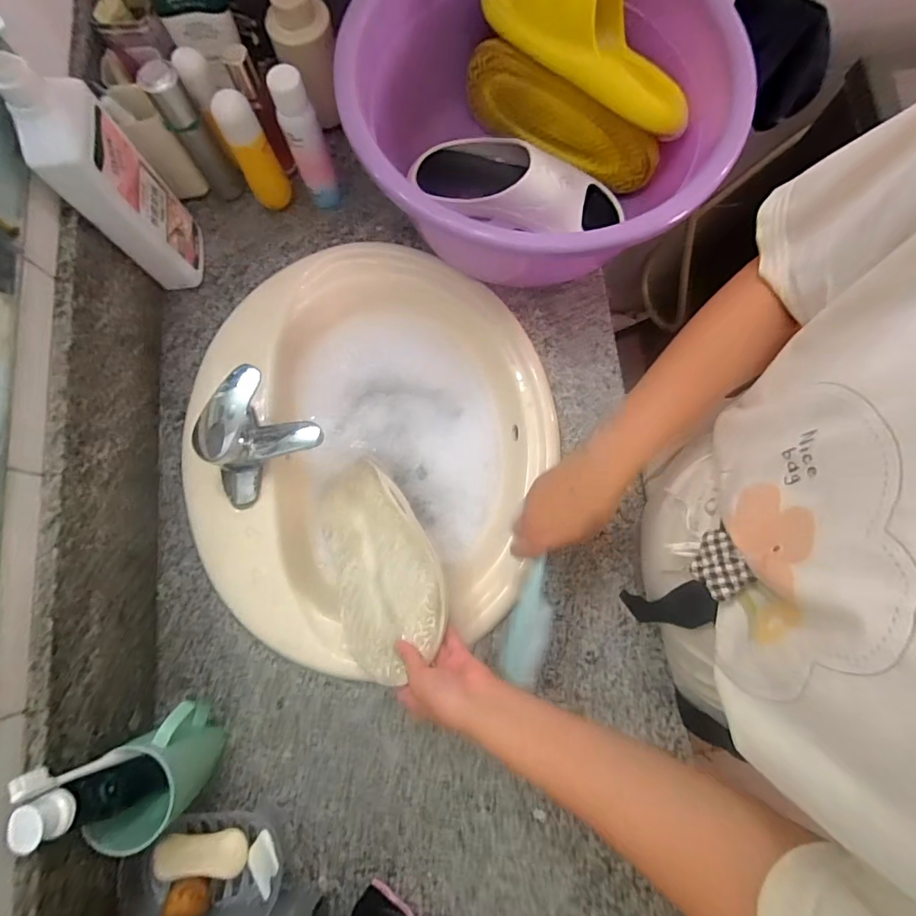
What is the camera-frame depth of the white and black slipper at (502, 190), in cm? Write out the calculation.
Edge pixels: (419, 156), (624, 217)
True span parallel to the image plane ≈ 26.9 cm
Apparent span = √((624 − 419)² + (217 − 156)²) = 214 px
Focal length ≈ 480 px
Distance = focal length × true span ÷ apparent span = 480 × 26.9 ÷ 214 = 60.3 cm
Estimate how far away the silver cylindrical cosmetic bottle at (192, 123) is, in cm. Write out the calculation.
Edge pixels: (146, 62), (239, 197)
True span parallel to the image plane ≈ 20.4 cm
Apparent span = √((239 − 146)² + (197 − 62)²) = 164 px
Distance = focal length × true span ÷ apparent span = 480 × 20.4 ÷ 164 = 59.7 cm
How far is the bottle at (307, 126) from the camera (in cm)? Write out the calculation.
Edge pixels: (275, 64), (332, 206)
True span parallel to the image plane ≈ 18.7 cm
Apparent span = √((332 − 275)² + (206 − 64)²) = 153 px
Distance = focal length × true span ÷ apparent span = 480 × 18.7 ÷ 153 = 58.7 cm
